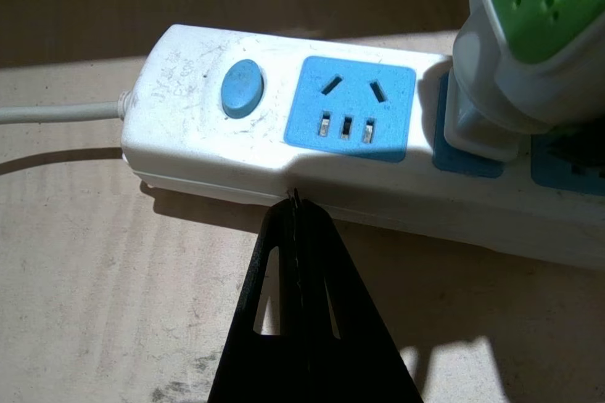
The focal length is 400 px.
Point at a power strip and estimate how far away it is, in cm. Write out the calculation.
Pixel: (296, 124)
Opposite edges: (382, 226), (415, 52)
Size in the image = sqrt((415 - 382)**2 + (226 - 52)**2) = 177 px
True size ~ 5.4 cm
Distance from the camera = focal length * true size / size in the image = 400 * 5.4 / 177 = 12.2 cm
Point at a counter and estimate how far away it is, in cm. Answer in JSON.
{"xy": [19, 277], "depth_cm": 15.3}
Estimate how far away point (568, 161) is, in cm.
10.1
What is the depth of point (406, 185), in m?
0.111
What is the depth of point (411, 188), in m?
0.111
